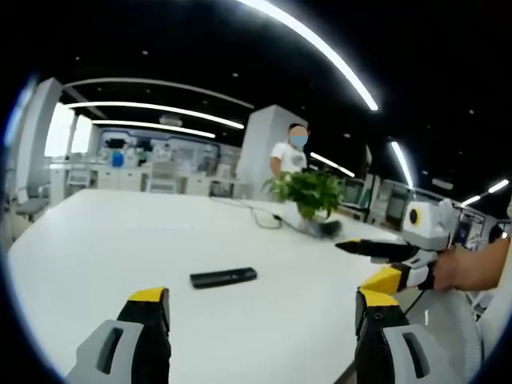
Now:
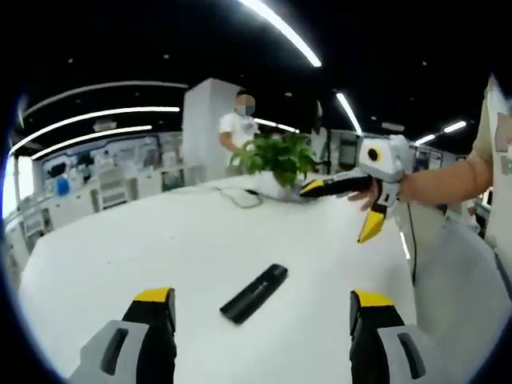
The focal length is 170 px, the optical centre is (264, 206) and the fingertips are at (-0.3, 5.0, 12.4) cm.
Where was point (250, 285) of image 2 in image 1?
[221, 272]
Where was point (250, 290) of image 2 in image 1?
[219, 274]
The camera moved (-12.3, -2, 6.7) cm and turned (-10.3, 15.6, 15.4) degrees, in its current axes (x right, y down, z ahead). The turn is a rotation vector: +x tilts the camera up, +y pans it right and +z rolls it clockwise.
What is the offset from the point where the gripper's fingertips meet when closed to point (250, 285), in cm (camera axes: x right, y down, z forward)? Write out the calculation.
In image 1: (221, 272)
Lens distortion: small
Corrected for the turn = (221, 272) rotated by (10.3, -15.6, -15.4) degrees = (188, 259)
Shift in x = 188 - 250 = -62 px
Pixels from centre = 188 - 264 = -76 px
Depth = (focal length × move right - pixels from centre × move ahead) / shift = (170 × (-12.3) - (-76) × 6.7) / (-62) = (-2091 - (-509.2)) / (-62) = -1581.8 / (-62) = 25.5 cm
Right of the camera ≈ -2.2 cm
Down from the camera ≈ 12.9 cm
From the fingertips = (right, down, depth) - fingertips = (-2.2, 12.9, 25.5) - (-0.3, 5.0, 12.4) = (-1.9, 7.9, 13.1) cm
Between the fingers? no
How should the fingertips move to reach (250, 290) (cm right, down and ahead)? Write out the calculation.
In image 1: (219, 274)
Lens distortion: small
Corrected for the turn = (219, 274) rotated by (10.3, -15.6, -15.4) degrees = (187, 262)
Shift in x = 187 - 250 = -63 px
Pixels from centre = 187 - 264 = -77 px
Depth = (focal length × move right - pixels from centre × move ahead) / shift = (170 × (-12.3) - (-77) × 6.7) / (-63) = (-2091 - (-515.9)) / (-63) = -1575.1 / (-63) = 25.0 cm
Right of the camera ≈ -2.2 cm
Down from the camera ≈ 13.7 cm
From the fingertips = (right, down, depth) - fingertips = (-2.2, 13.7, 25.0) - (-0.3, 5.0, 12.4) = (-1.9, 8.7, 12.6) cm
Between the fingers? no
